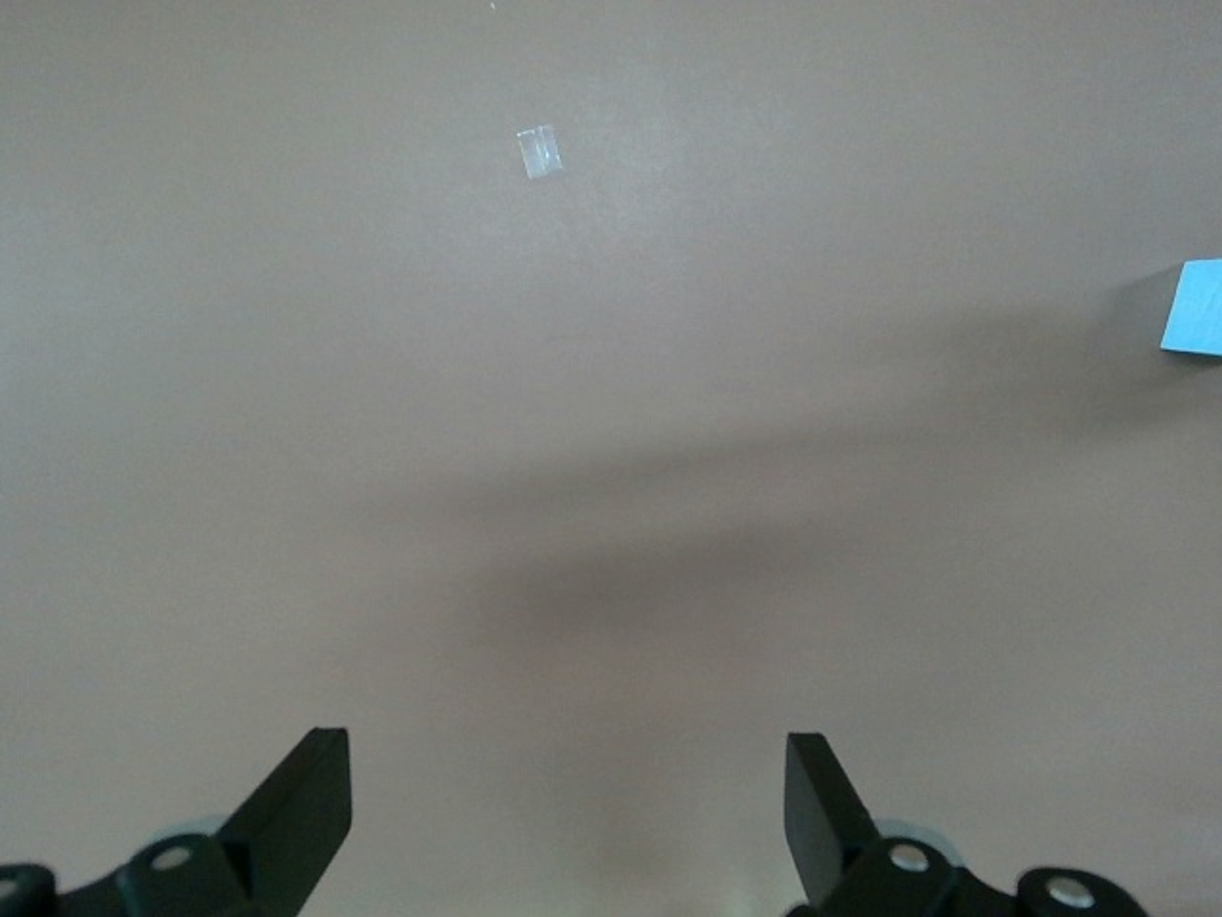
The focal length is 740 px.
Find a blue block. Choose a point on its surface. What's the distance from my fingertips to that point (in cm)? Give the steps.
Where the fingertips would meet: pixel (570, 746), depth: about 16.4 cm
Blue block: pixel (1194, 323), depth: about 50.5 cm
Ahead = object depth - fingertip depth = 50.5 - 16.4 = 34.1 cm
Right of the fingertips: about 40.8 cm
Down from the fingertips: about -16.1 cm
Distance = sqrt(ahead^2 + right^2 + down^2) = sqrt(34.1^2 + 40.8^2 + (-16.1)^2) = 55.6 cm
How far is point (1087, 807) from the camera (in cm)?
60.8
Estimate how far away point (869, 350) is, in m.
0.518
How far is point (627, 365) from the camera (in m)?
0.522
